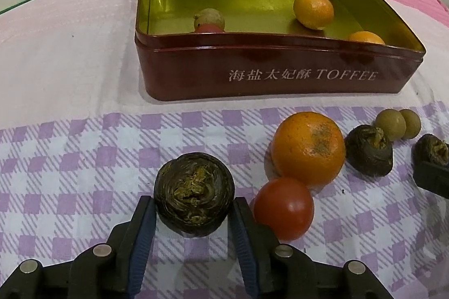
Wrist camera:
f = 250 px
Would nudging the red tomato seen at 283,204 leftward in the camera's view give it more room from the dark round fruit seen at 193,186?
no
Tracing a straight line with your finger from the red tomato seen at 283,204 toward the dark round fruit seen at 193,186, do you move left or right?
left
